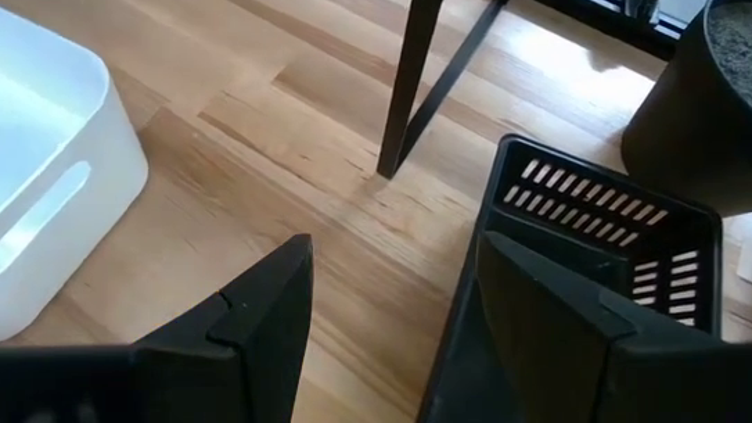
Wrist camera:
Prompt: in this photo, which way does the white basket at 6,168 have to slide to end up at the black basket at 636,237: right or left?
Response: right

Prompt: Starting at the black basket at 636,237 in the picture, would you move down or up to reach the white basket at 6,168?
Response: up

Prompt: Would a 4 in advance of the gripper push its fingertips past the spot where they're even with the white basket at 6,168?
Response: no

